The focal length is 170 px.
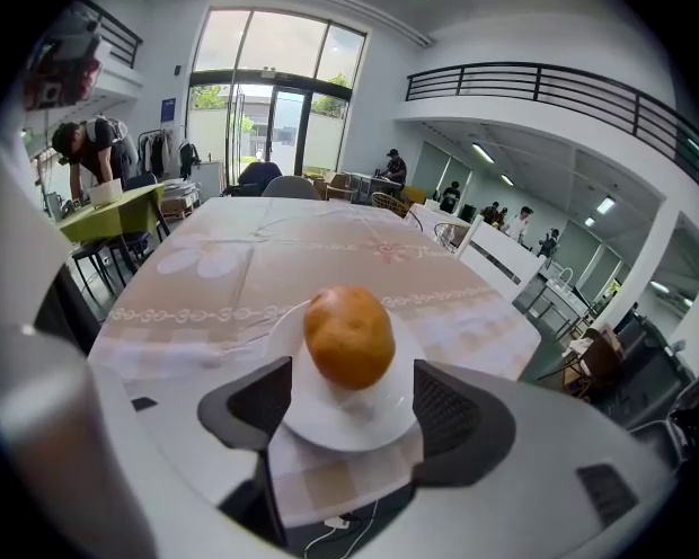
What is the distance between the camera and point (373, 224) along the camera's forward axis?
0.49 meters

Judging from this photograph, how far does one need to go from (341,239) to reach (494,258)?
2.145ft

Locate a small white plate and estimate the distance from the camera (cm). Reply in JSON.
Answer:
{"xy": [330, 419], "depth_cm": 10.0}

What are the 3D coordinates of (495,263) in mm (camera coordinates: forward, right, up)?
(566, 599, 67)

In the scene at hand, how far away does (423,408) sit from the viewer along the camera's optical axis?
65 mm

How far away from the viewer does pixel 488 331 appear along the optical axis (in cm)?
21.3

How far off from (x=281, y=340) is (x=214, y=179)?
13.255 feet

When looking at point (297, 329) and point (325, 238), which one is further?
point (325, 238)

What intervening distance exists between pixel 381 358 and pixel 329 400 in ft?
0.18

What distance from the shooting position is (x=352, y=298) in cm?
12.8

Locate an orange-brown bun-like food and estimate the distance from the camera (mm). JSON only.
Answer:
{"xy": [348, 335], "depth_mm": 101}

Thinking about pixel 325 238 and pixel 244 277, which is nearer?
pixel 244 277

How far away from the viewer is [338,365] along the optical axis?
0.10 metres

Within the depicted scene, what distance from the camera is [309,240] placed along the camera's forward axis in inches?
12.89

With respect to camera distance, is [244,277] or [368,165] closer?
[244,277]

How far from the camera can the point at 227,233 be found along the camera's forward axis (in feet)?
0.95

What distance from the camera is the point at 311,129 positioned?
3.12 m

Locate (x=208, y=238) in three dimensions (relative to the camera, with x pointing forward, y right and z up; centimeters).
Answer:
(26.6, -26.9, 7.8)

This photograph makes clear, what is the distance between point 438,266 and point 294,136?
4412 mm
